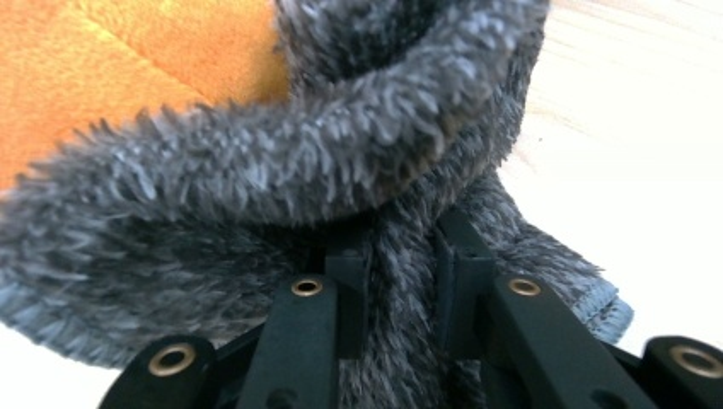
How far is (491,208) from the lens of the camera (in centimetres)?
11.1

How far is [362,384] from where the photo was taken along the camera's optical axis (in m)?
0.082

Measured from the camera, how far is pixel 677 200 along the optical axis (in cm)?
12.9

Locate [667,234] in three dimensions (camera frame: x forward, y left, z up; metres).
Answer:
(0.124, -0.103, -0.010)

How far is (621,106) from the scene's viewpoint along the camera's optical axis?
0.146 m

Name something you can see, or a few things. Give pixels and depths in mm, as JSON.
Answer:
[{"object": "grey fur", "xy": [258, 179], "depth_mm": 76}]

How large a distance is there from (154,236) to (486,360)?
77 mm

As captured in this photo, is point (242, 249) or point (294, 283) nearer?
point (294, 283)

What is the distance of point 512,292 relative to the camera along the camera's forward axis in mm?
68

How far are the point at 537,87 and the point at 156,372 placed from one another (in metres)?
0.160

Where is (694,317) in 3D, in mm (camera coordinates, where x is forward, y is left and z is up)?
(113, -102, -35)

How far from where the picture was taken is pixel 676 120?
142 mm

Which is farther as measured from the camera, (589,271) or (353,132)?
(589,271)

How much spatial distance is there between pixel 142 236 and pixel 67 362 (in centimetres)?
7.0

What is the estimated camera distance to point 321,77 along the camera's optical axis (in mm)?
88

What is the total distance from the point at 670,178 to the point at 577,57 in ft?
0.205

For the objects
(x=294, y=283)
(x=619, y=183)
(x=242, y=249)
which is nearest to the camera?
(x=294, y=283)

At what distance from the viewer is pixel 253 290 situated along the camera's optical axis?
0.093 metres
